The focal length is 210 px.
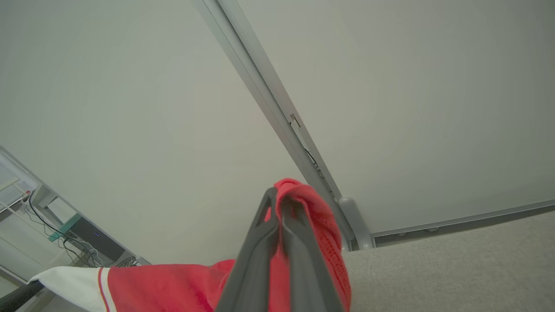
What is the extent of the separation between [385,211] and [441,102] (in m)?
0.28

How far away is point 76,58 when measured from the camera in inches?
19.28

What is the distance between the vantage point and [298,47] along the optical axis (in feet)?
1.23

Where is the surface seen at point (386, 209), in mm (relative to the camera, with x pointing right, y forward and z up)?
(271, 524, -87)

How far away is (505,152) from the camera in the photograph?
379 mm

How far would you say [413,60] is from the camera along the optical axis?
0.34 m

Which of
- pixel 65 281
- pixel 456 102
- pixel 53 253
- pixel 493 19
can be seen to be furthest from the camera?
pixel 53 253

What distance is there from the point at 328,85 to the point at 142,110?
45.6cm

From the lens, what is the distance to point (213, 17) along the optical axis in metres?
0.38

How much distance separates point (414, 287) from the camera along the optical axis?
0.22 meters

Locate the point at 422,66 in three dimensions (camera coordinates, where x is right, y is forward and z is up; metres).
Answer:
(0.237, 0.341, 0.175)

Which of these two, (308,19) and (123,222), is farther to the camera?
(123,222)

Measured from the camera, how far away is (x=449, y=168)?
42.5 centimetres

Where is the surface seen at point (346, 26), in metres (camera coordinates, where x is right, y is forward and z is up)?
(0.111, 0.338, 0.237)

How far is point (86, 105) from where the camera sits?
0.56m

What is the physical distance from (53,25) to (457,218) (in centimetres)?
103.9

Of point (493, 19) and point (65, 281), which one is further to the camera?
point (493, 19)

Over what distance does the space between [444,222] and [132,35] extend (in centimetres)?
81.4

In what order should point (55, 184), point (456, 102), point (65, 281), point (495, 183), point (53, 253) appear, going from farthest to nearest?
point (53, 253)
point (55, 184)
point (495, 183)
point (456, 102)
point (65, 281)

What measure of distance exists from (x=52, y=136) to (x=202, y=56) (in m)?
0.64

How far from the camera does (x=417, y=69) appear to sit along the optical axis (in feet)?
1.13

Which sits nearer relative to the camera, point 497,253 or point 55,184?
point 497,253

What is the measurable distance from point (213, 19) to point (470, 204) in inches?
25.72
